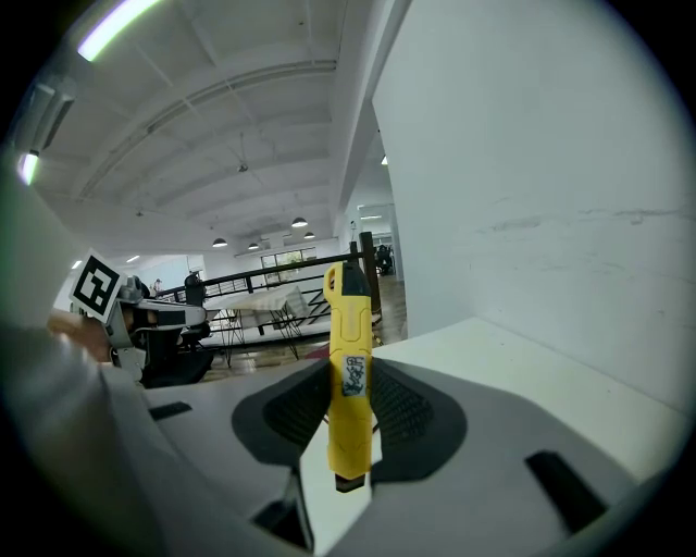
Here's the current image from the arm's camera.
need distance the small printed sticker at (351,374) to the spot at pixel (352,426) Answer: approx. 4 cm
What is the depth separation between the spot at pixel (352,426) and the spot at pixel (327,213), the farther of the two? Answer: approx. 516 cm
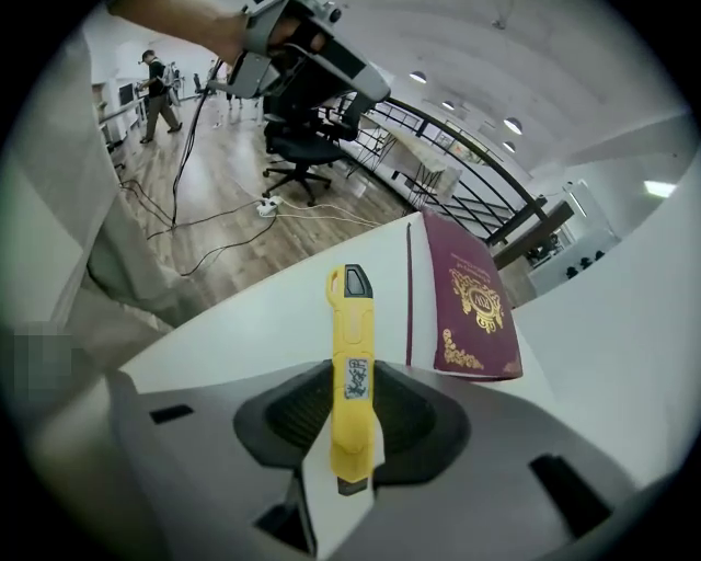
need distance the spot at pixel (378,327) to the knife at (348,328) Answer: approx. 6 cm
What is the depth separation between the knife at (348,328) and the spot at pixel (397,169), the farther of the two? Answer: approx. 177 cm
